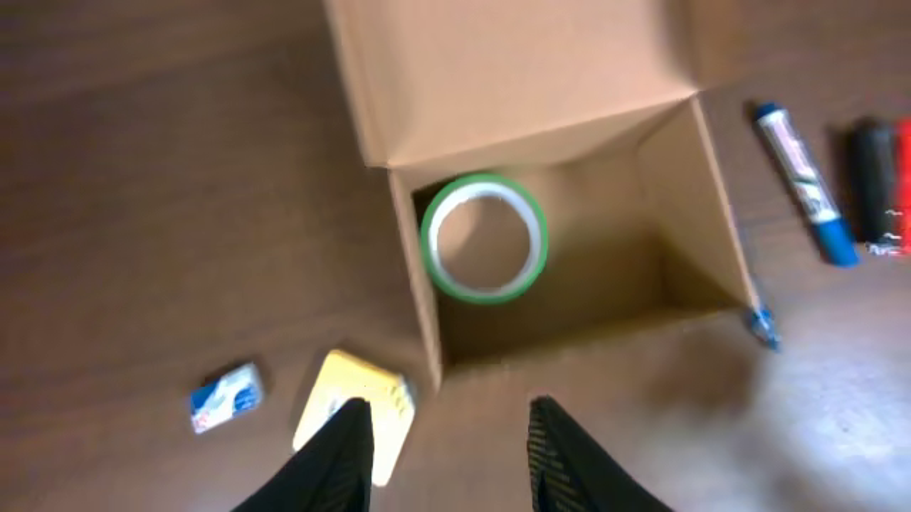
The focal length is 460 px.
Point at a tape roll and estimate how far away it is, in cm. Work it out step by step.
Pixel: (473, 187)
Edges: (483, 174), (483, 303)
Apparent size = 303 − 174 = 129 px
Physical size ≈ 9.3 cm
Depth = focal length × physical size ÷ apparent size = 460 × 9.3 ÷ 129 = 33.2 cm
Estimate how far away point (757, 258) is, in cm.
36.4
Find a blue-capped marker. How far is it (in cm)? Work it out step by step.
Pixel: (773, 120)
Edges: (765, 105), (850, 266)
Apparent size = √((850 − 765)² + (266 − 105)²) = 182 px
Physical size ≈ 14.0 cm
Depth = focal length × physical size ÷ apparent size = 460 × 14.0 ÷ 182 = 35.4 cm
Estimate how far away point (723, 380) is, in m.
0.359
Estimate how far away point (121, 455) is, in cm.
37.3
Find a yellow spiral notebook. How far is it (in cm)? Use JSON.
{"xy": [349, 379], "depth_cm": 35.5}
